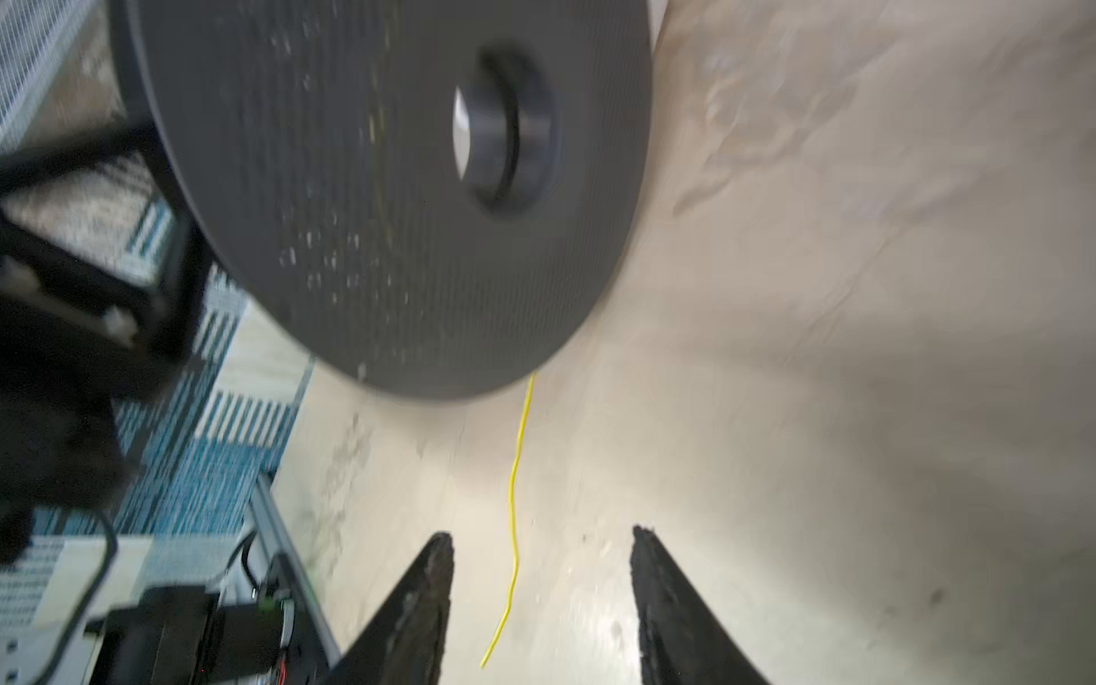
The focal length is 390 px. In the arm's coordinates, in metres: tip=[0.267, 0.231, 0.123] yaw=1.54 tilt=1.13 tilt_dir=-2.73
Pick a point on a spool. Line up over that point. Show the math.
Spool: at (355, 207)
Going straight down, the gripper lands at: (705, 555)
Offset right in the image ≈ -0.020 m
Offset up in the image ≈ 0.082 m
Image right, in the arm's axes = (cos(yaw), sin(yaw)) = (cos(1.54), sin(1.54)) = (0.031, 1.000)
Image up, in the arm's axes = (-sin(yaw), cos(yaw)) = (-1.000, 0.031)
Move = offset right · image right + offset up · image up = -0.020 · (0.031, 1.000) + 0.082 · (-1.000, 0.031) = (-0.083, -0.017) m
New position = tip + move = (0.267, 0.231) + (-0.083, -0.017) = (0.184, 0.214) m
Length of the move = √((-0.083)² + (-0.017)²) = 0.085 m
Lined up to begin with (within 0.02 m)? 0.085 ≥ 0.02, so no
